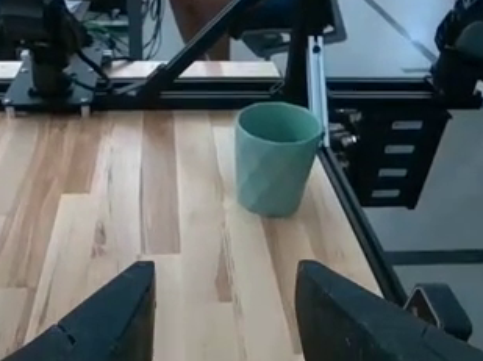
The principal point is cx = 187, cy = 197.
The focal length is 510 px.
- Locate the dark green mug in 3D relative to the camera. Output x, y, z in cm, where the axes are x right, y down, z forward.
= (10.3, -7.5, 56.0)
